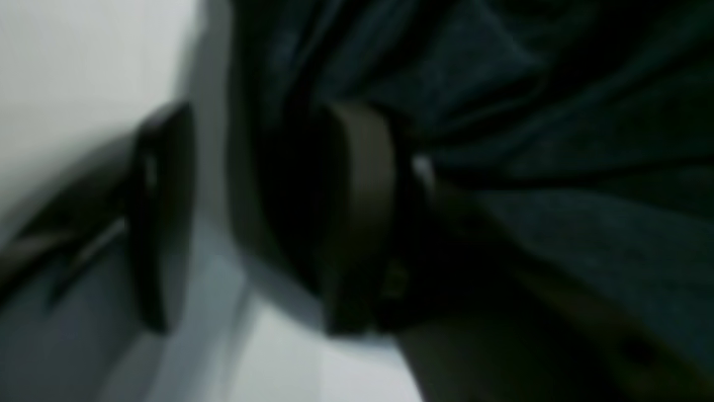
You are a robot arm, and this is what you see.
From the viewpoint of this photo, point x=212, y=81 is 11.9 centimeters away.
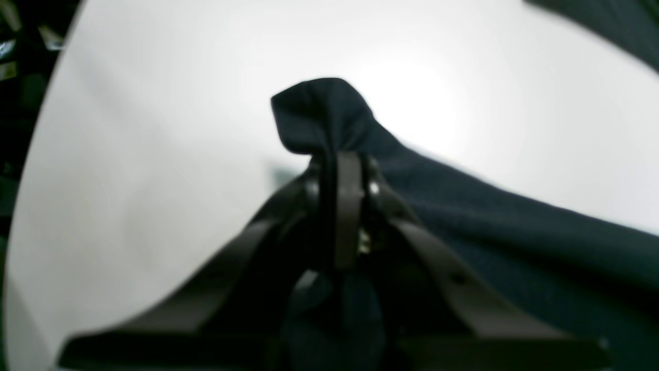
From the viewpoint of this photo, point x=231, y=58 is 19.3 centimeters away.
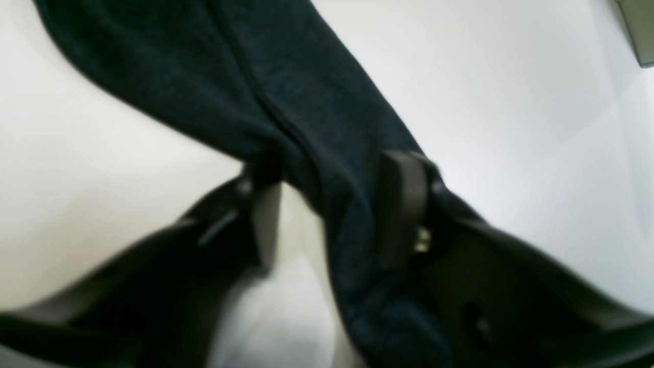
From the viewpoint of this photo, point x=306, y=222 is 11.1 centimeters away.
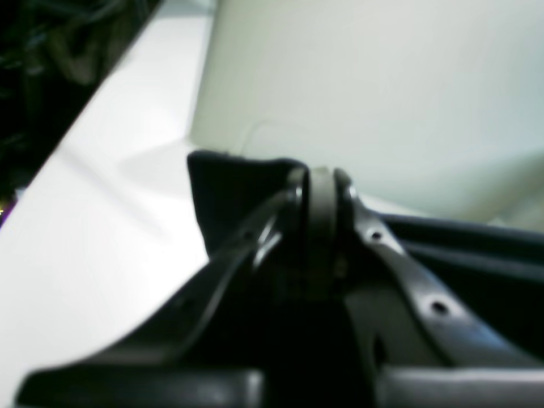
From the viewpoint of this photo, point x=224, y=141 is 57.5 centimeters away.
